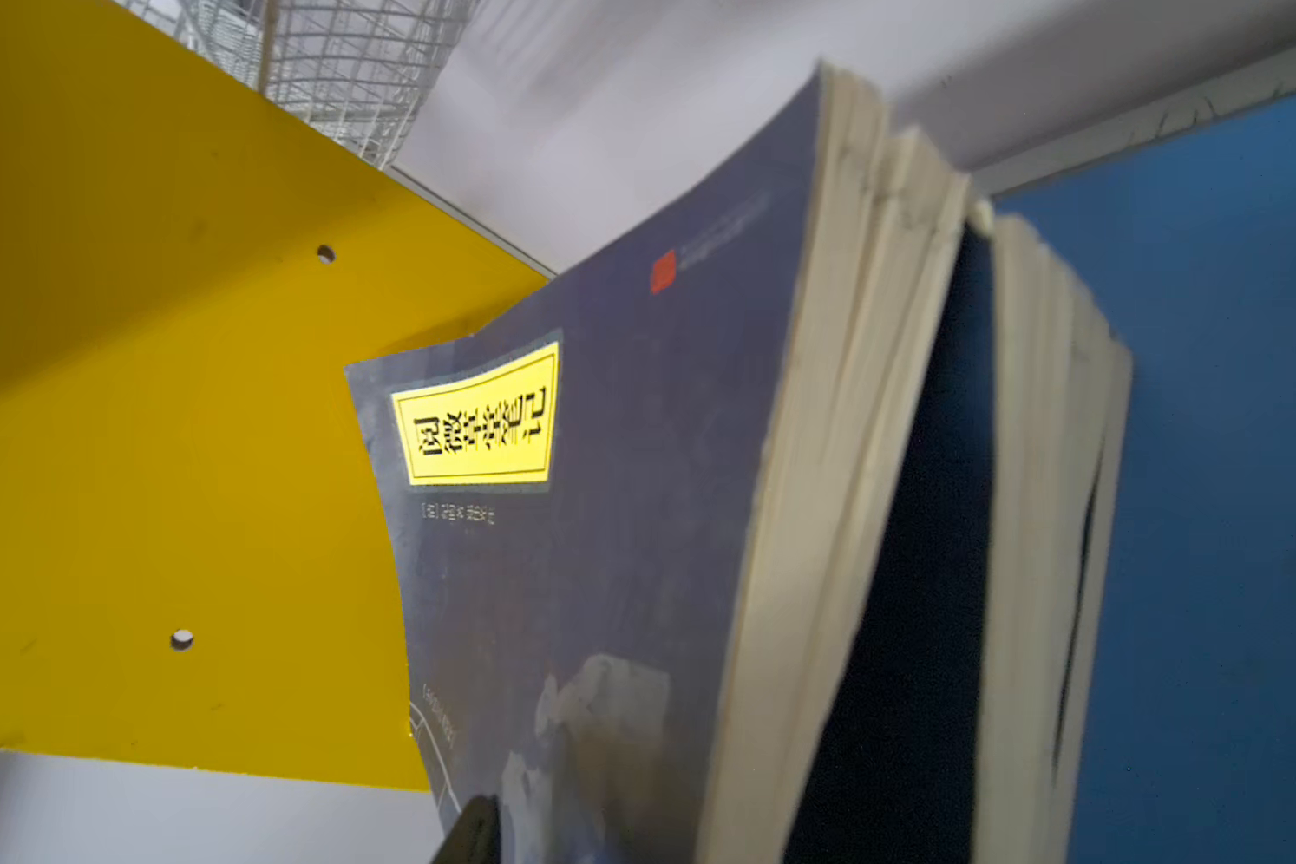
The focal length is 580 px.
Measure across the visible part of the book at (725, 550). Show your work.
Real size: about 19.6 cm
Endpoints: (393, 552), (1103, 548)
Apparent size = sqrt((1103 - 393)^2 + (552 - 548)^2) = 710 px
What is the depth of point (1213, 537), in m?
0.095
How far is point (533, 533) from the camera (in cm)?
13.1
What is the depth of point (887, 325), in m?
0.065
